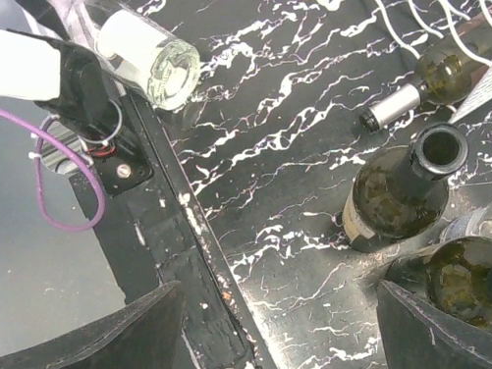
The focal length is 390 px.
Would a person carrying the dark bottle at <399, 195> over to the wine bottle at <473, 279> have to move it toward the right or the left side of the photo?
Right
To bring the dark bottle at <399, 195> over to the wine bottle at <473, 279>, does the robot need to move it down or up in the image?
Down
